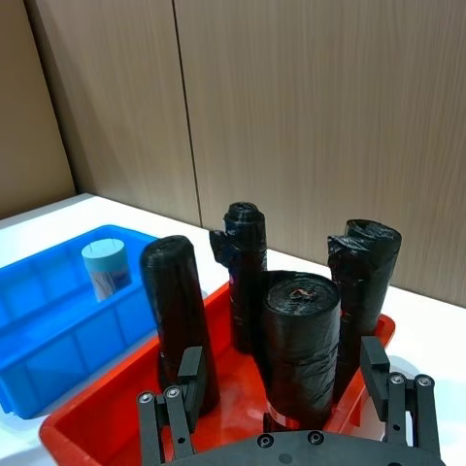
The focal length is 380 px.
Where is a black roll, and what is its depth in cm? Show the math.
Position in the image: (169, 271)
Endpoints: (157, 329), (206, 321)
Span in pixels = √((206 − 157)² + (329 − 321)²) = 50 px
Real span ≈ 3.9 cm
Depth = focal length × real span / span in pixels = 380 × 3.9 / 50 = 29.6 cm
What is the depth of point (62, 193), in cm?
89.6
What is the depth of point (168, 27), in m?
0.58
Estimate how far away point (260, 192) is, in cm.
60.0
